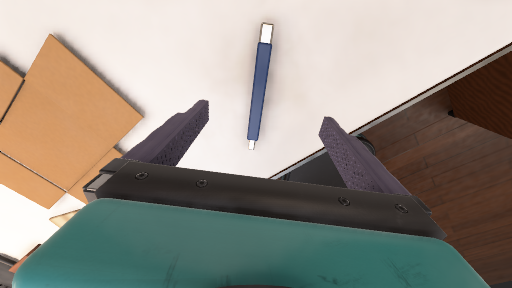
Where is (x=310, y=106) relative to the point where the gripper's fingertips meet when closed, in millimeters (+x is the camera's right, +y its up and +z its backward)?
(70, 26, -60)

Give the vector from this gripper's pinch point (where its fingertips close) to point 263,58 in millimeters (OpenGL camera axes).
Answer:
(-1, 76, -17)

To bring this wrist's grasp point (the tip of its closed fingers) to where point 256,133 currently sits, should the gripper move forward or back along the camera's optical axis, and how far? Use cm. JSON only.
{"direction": "forward", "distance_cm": 6.8}

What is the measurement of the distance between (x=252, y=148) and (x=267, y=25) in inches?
6.62

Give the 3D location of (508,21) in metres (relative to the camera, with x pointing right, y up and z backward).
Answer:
(0.289, 0.140, -0.207)

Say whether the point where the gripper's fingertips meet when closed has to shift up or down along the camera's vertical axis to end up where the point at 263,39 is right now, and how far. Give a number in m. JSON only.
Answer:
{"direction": "up", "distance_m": 0.095}

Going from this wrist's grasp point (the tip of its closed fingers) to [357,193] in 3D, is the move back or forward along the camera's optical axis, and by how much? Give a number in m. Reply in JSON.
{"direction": "back", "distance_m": 0.127}

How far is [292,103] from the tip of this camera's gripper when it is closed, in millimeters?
79

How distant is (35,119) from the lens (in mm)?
289

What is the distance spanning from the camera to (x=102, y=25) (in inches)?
8.93

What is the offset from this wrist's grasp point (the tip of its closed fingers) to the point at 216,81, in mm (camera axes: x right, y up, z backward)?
(-66, 59, -48)

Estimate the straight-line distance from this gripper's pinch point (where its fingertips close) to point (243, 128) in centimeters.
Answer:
8.8

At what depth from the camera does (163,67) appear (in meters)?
0.25

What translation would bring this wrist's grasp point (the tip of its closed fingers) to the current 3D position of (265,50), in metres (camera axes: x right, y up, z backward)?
(0.001, 0.084, -0.012)

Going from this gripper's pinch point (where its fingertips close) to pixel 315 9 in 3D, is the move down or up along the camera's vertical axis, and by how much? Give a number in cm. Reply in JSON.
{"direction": "up", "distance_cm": 12.7}

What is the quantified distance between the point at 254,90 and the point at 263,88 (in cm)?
1.2

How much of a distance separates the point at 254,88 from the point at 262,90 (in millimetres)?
11

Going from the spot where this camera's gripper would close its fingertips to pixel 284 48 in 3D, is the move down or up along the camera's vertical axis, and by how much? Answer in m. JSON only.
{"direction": "up", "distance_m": 0.092}

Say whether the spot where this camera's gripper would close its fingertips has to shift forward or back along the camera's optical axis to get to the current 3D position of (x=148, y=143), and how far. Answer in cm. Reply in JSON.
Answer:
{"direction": "back", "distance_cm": 9.5}

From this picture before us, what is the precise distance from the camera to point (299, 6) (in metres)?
0.21
